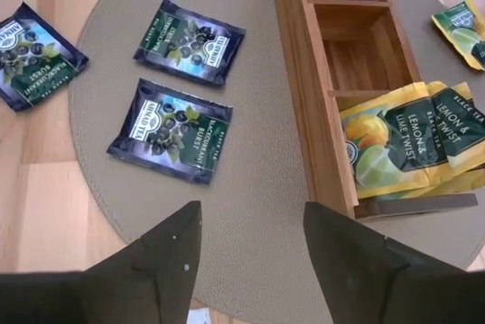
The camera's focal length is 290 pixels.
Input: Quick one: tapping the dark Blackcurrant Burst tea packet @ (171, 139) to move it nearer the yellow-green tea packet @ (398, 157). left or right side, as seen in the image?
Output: Left
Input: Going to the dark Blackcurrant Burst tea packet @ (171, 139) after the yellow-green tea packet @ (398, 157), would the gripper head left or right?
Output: Left
